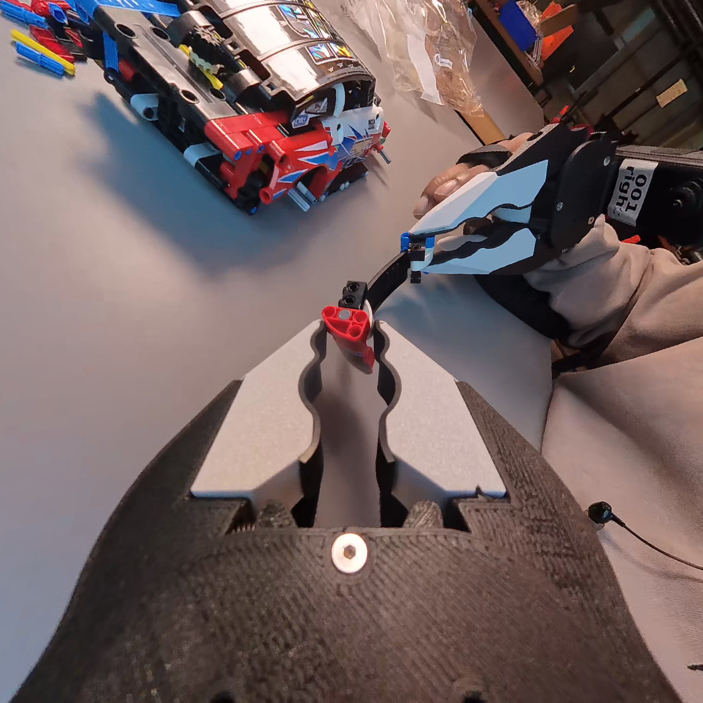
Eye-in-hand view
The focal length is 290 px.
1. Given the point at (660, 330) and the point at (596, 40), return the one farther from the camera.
point at (596, 40)
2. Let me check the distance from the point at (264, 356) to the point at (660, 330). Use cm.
39.4
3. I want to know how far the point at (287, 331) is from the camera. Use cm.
16.6
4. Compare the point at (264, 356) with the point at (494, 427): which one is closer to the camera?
point at (494, 427)
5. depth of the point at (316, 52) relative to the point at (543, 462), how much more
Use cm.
9.4
